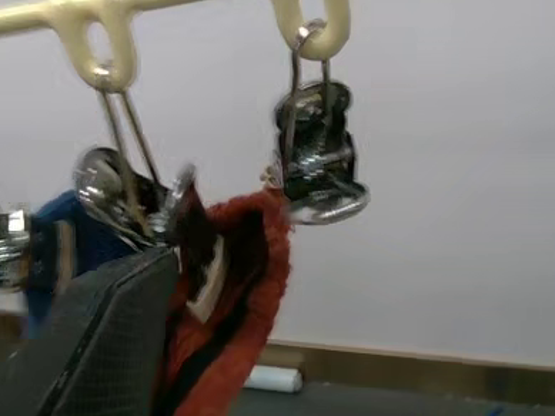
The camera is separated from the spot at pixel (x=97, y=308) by 7.6 cm.
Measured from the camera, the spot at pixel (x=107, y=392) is 7.5 cm away.
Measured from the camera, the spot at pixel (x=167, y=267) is 10.3 cm away.
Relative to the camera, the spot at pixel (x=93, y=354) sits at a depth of 7.1 cm.
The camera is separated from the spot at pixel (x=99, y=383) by 7.3 cm.
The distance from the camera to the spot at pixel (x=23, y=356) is 7.2 cm.
